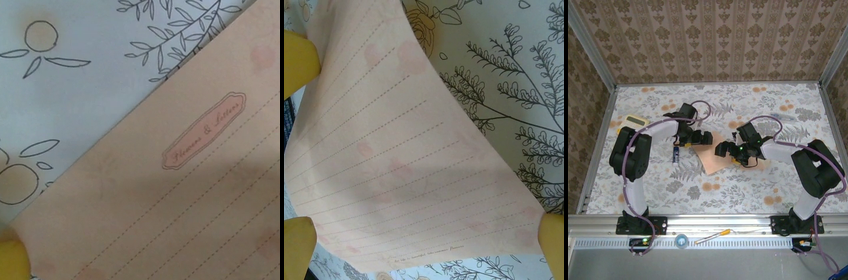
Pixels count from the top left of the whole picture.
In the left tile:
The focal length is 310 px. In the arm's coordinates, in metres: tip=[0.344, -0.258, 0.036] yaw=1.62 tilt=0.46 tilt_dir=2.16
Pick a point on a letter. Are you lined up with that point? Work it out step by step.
Letter: pixel (238, 188)
Going straight down, the gripper lands at: (166, 231)
Error right in the image ≈ 0.023 m
Error up in the image ≈ 0.015 m
Image right, in the arm's axes = (cos(yaw), sin(yaw)) = (cos(1.62), sin(1.62)) = (-0.049, 0.999)
Image up, in the arm's axes = (-sin(yaw), cos(yaw)) = (-0.999, -0.049)
Move = error right * image right + error up * image up = 0.023 * (-0.049, 0.999) + 0.015 * (-0.999, -0.049) = (-0.016, 0.022) m
New position = tip + move = (0.344, -0.258) + (-0.016, 0.022) = (0.328, -0.236) m
Distance to move = sqrt((-0.016)^2 + 0.022^2) = 0.027 m
Lined up (within 0.02 m)? 0.027 >= 0.02, so no
